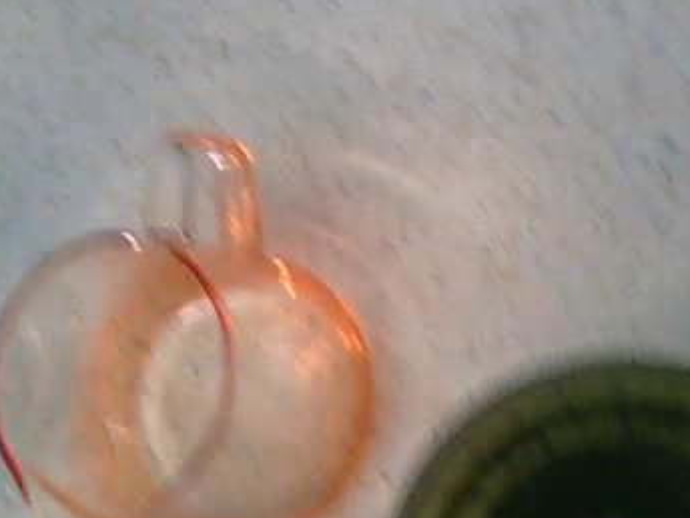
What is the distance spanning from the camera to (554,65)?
276 mm

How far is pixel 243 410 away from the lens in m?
0.277

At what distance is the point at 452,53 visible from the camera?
28.9 centimetres

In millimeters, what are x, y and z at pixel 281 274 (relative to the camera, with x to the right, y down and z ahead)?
(-23, 6, 286)

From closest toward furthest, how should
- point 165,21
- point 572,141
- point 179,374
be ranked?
point 572,141 < point 179,374 < point 165,21

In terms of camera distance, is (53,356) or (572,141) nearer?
(572,141)

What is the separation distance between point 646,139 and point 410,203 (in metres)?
0.080

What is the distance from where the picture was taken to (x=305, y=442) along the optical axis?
0.876 ft

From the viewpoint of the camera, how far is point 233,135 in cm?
30.7

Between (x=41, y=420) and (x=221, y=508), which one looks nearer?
(x=221, y=508)

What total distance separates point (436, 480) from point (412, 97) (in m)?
0.157

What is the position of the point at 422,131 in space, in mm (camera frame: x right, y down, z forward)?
(27, -44, 284)

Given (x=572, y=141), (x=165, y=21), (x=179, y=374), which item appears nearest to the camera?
(x=572, y=141)

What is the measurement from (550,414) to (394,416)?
0.305 feet

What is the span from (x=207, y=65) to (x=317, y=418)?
0.146 metres

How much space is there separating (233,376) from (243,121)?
0.320 feet

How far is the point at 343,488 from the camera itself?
0.259 meters

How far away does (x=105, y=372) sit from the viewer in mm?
297

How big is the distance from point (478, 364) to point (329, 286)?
5.9cm

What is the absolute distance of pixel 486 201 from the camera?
271mm

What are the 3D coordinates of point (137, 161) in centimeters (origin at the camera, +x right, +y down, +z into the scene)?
(-8.2, -3.8, 31.7)

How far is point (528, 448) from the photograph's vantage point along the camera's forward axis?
0.183 metres

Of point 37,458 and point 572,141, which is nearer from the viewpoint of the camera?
point 572,141
